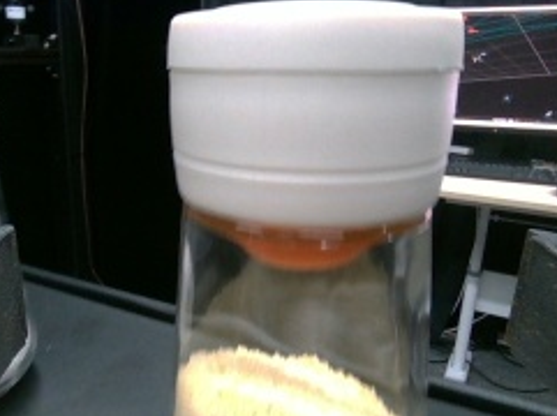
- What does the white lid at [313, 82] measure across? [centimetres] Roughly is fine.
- 3 cm
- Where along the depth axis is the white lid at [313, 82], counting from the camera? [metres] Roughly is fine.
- 0.07 m
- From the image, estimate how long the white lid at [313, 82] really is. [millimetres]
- 47 mm
